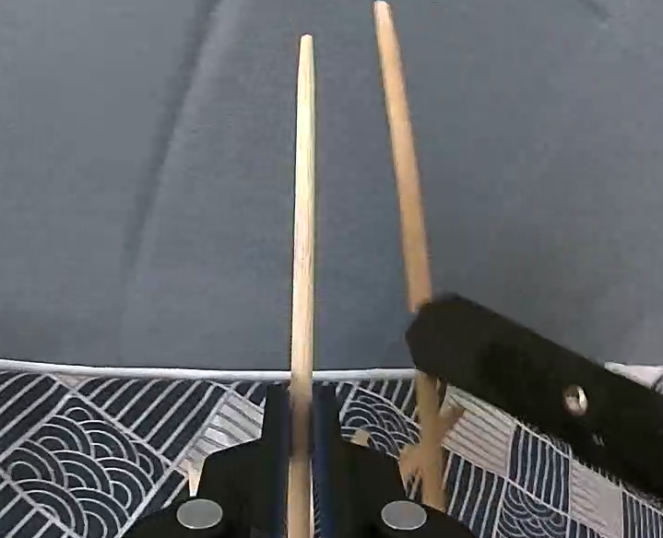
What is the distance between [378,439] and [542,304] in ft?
0.617

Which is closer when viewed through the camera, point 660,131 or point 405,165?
point 405,165

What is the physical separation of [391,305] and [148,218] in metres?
0.184

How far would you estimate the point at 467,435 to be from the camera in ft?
1.479

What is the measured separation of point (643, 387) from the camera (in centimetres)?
9.9

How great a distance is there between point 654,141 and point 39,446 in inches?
17.84

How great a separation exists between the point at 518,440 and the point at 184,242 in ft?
1.160

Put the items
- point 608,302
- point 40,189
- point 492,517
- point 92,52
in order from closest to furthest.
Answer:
1. point 92,52
2. point 40,189
3. point 492,517
4. point 608,302

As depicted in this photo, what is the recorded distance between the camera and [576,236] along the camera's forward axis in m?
0.407

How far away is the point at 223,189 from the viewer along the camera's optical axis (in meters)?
0.266

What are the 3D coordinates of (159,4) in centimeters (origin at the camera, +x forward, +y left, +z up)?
(19.1, 6.4, 10.1)

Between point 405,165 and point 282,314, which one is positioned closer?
point 405,165

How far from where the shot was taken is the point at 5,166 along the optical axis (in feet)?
0.701

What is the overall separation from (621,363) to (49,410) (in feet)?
2.189

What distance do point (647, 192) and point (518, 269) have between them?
132mm

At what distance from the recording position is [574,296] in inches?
18.79

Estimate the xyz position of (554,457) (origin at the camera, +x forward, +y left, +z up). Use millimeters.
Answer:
(480, -210, -175)

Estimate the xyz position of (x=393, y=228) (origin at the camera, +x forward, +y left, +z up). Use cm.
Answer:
(32.8, -3.6, 2.3)

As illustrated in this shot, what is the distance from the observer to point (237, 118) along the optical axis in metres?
0.241

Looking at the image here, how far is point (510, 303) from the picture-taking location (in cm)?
44.2

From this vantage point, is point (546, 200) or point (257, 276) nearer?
point (257, 276)

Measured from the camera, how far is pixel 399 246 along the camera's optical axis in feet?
1.125

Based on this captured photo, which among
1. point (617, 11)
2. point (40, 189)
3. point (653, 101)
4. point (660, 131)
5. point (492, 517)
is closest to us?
point (40, 189)
